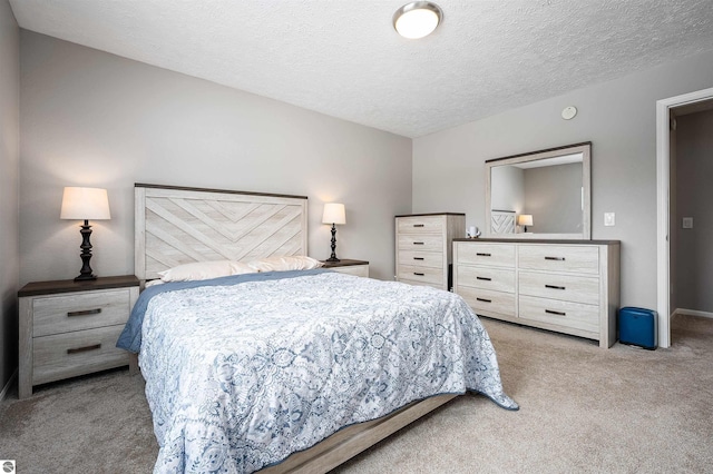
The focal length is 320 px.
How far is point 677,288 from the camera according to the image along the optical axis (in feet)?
13.1

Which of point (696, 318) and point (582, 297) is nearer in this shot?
point (582, 297)

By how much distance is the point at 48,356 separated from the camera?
2049 millimetres

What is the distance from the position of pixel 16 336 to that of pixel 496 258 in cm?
420

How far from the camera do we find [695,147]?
151 inches

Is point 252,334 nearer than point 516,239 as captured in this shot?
Yes

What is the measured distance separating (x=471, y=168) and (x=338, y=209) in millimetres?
1946

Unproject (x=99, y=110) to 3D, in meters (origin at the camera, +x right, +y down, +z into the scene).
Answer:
(-2.09, -1.03, 2.57)

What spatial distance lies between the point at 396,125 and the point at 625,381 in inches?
142

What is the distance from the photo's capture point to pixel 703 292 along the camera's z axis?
3807 mm

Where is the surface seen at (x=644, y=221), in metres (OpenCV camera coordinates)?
(2.67, -0.14, 2.93)

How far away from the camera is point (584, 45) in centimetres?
247

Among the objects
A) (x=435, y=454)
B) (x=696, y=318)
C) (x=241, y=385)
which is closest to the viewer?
(x=241, y=385)

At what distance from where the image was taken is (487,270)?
3.59 m

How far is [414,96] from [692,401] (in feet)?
10.7

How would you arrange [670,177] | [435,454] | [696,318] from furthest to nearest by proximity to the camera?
[696,318] → [670,177] → [435,454]

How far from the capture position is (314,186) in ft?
12.7

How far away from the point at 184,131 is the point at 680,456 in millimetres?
3976

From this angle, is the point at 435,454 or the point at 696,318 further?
the point at 696,318

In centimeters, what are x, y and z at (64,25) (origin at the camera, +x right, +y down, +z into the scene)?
(-210, -152, 226)

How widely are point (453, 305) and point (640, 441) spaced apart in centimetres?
106

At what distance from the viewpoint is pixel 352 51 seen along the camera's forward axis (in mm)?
2559

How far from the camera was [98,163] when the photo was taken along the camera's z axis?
257cm
